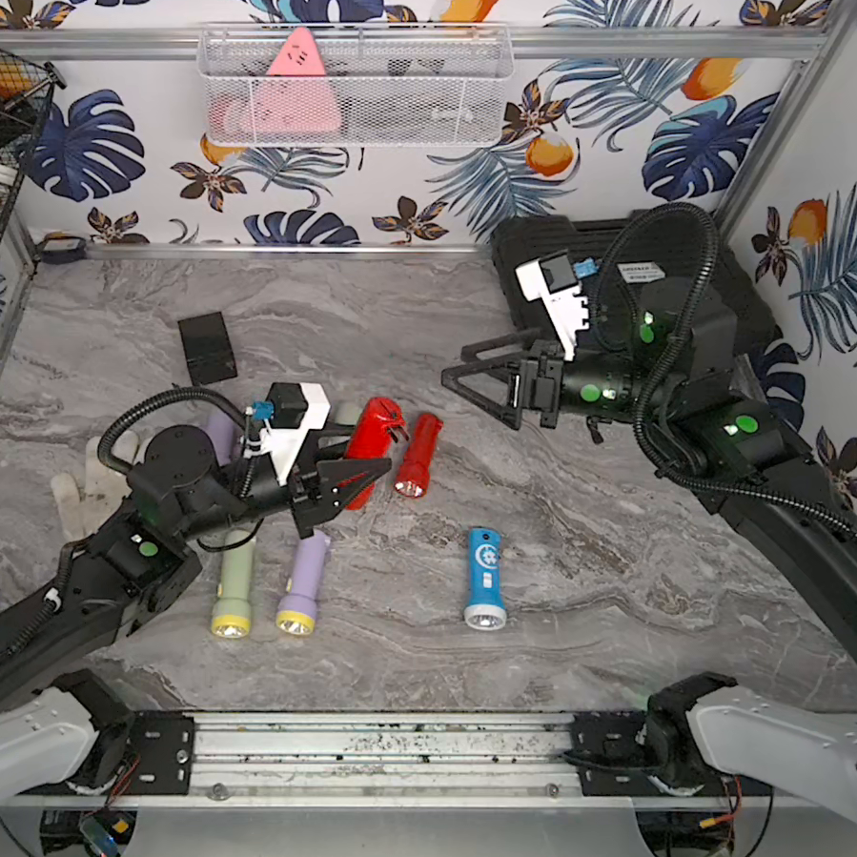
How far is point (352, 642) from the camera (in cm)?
84.1
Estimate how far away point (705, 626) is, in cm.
85.1
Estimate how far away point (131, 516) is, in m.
0.636
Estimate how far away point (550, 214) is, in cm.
122.6
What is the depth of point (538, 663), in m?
0.824
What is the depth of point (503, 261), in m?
1.160
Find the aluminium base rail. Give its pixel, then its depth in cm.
(238, 759), 76.9 cm
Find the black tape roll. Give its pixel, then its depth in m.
(59, 246), 1.240 m
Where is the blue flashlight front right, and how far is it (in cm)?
(485, 610), 82.0 cm
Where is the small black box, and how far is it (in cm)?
(206, 339), 107.4 cm
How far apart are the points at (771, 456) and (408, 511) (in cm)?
50.0
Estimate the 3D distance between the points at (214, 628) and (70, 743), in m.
0.226
